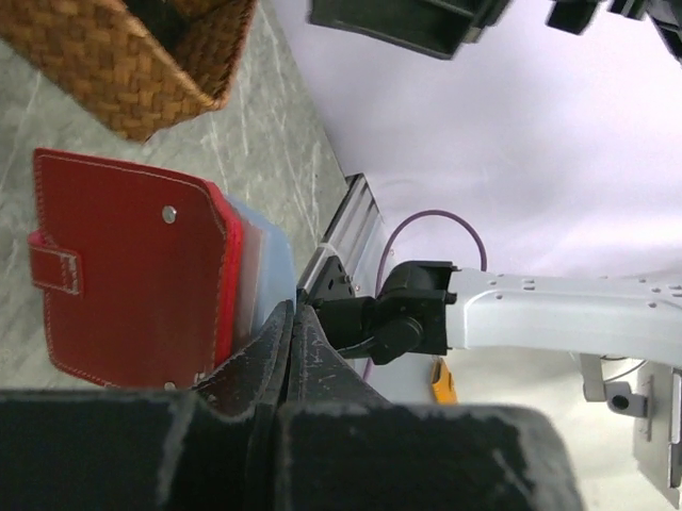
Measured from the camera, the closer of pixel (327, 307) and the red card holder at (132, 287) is the red card holder at (132, 287).
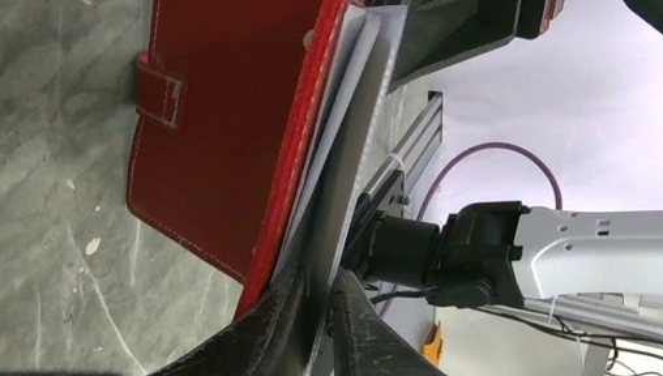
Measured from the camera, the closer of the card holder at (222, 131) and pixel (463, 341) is the card holder at (222, 131).
